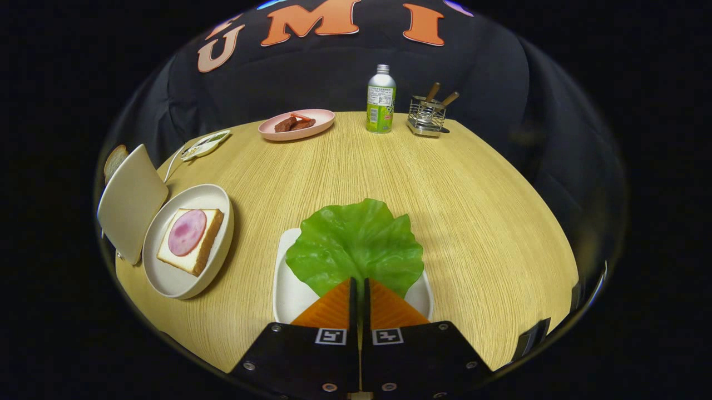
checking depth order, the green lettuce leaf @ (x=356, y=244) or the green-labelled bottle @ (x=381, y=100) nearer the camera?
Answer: the green lettuce leaf
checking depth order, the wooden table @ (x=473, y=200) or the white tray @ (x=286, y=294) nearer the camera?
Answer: the white tray
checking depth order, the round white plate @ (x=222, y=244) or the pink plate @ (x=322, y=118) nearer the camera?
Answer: the round white plate
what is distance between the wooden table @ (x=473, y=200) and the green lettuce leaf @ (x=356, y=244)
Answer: around 20.9 cm
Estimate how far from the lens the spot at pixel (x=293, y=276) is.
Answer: around 15.6 cm
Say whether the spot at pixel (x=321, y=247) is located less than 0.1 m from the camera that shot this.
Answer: no
